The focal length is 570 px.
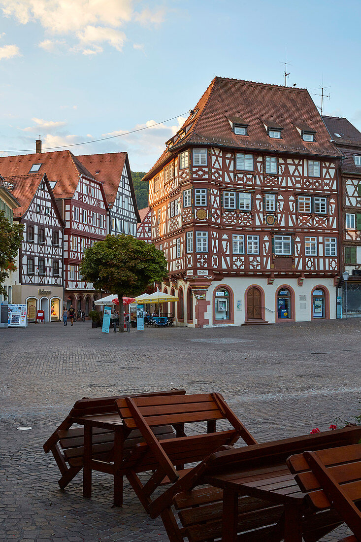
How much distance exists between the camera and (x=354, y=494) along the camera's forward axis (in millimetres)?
2553

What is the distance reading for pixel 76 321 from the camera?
59812mm

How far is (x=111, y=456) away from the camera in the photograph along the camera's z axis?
4.80 metres

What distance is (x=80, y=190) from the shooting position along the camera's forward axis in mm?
63031

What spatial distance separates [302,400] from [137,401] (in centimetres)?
634

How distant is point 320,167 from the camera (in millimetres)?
43969

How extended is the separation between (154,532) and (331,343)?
2068 centimetres

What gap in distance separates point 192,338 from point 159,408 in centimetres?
2394

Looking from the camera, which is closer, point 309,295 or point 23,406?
point 23,406

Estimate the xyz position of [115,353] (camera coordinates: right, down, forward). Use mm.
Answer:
(-2276, 2893, 20094)

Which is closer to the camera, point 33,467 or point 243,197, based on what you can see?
point 33,467

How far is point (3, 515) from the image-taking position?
4469 mm

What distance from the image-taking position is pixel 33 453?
641 cm

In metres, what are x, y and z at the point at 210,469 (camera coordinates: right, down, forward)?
(0.16, 1.06, 3.04)

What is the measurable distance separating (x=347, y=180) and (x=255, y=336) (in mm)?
21339

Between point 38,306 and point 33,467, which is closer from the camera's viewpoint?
point 33,467

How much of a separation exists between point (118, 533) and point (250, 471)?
1438 mm

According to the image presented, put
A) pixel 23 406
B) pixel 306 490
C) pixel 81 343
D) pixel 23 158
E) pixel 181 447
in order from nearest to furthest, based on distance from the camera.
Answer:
pixel 306 490 < pixel 181 447 < pixel 23 406 < pixel 81 343 < pixel 23 158

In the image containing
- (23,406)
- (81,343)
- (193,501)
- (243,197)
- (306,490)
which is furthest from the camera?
(243,197)

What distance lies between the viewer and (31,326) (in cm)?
4409

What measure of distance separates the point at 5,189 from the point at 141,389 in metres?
37.3

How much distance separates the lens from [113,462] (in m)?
4.86

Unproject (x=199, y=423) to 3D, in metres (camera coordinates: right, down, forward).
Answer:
(0.27, 2.22, 8.31)
